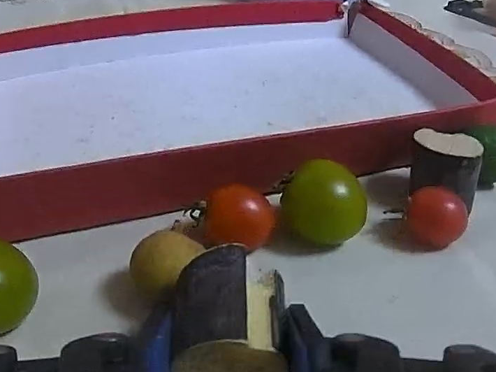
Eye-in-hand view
If a push sent the small red tomato at (237, 214) sliding away from the smooth round green tomato at (323, 198), which direction would it head from the camera's viewpoint, left or right?
left
Slicing the image top to bottom at a point between the small red tomato at (237, 214) and the smooth round green tomato at (323, 198), would the small red tomato at (237, 214) be in the left or right half?
left
Swinging the camera right or left would put the red tray at (74, 125) farther from the centre of view. Which is it?
right
Poking the red tray at (74, 125) so it moves toward the image's vertical centre line: left or right side?
left
